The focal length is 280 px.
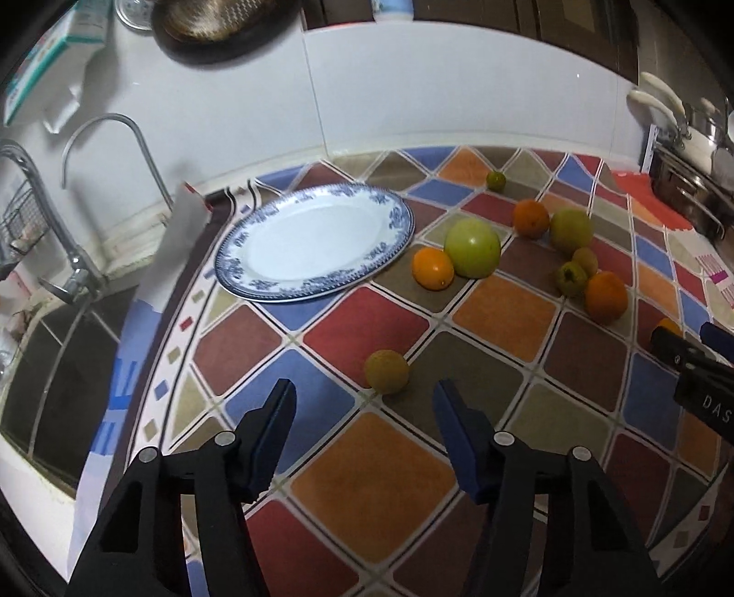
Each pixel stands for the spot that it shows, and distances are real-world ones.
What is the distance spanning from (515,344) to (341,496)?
147mm

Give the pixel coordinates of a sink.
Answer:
(51, 377)

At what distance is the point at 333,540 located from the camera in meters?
0.111

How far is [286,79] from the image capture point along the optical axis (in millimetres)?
276

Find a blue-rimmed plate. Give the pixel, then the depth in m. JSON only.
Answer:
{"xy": [317, 241], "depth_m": 0.285}

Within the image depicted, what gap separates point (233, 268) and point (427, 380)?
0.214m

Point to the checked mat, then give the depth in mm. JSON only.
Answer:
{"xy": [376, 478], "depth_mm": 133}

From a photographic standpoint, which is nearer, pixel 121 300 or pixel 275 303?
pixel 275 303

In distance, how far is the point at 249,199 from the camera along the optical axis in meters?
0.379

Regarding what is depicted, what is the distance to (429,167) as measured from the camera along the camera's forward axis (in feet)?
1.189

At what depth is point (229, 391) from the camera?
18.0 cm

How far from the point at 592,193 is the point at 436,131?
0.917 ft

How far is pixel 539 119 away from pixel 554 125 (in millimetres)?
38

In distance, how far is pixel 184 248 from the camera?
1.040 ft

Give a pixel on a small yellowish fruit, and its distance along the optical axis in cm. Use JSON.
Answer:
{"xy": [386, 371], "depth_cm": 15.5}

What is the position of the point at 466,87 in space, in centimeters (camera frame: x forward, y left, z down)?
(29.9, -15.2, -33.2)

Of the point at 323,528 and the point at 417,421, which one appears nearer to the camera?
the point at 323,528

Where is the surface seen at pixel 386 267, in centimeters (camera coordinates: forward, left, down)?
(24.4, -2.0, -3.9)

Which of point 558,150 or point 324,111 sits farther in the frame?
point 558,150

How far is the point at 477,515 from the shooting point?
10.9 cm

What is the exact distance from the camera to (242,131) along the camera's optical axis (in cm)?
32.2
